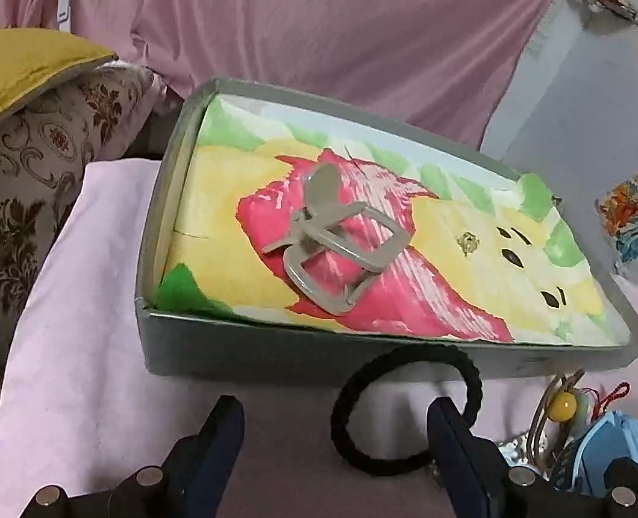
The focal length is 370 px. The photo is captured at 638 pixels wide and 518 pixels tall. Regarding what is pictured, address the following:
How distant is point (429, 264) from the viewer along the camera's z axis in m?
0.22

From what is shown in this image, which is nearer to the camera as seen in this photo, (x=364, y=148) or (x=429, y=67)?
(x=364, y=148)

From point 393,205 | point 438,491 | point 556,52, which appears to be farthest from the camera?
point 556,52

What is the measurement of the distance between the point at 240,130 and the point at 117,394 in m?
0.21

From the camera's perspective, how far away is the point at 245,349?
109mm

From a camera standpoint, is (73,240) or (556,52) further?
(556,52)

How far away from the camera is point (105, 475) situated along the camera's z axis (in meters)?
0.09

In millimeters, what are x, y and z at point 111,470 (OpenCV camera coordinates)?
(-66, 63, 88)

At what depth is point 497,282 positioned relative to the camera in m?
0.23

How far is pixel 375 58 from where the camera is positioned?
109.6cm

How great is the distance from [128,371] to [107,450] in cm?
3.0

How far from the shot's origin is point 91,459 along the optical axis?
0.287 ft

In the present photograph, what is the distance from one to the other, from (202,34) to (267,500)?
4.063ft

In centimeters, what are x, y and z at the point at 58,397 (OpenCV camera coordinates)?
(-8.9, 4.3, 9.6)

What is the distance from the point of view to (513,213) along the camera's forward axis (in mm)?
352

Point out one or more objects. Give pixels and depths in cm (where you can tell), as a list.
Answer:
- yellow bead (562, 405): 15.6 cm
- black hair tie (402, 408)
- grey box (342, 354): 11.6 cm
- blue watch (608, 444): 13.1 cm
- small gold earring (467, 241): 25.6 cm

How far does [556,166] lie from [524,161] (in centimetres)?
17.5

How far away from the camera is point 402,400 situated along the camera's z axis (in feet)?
0.47
